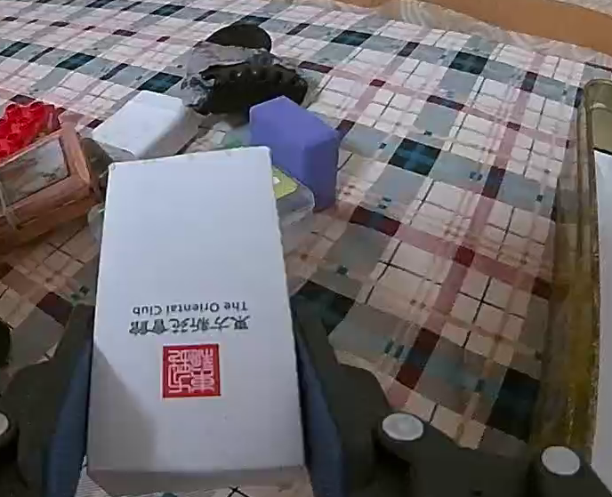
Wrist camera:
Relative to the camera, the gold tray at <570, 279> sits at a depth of 16.7 cm.
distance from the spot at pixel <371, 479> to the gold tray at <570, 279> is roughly 11.9 cm
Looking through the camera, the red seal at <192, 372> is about 10.1 cm away.
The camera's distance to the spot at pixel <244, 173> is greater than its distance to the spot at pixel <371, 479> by 4.7 cm.
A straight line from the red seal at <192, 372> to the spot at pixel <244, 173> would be 4.9 cm long.
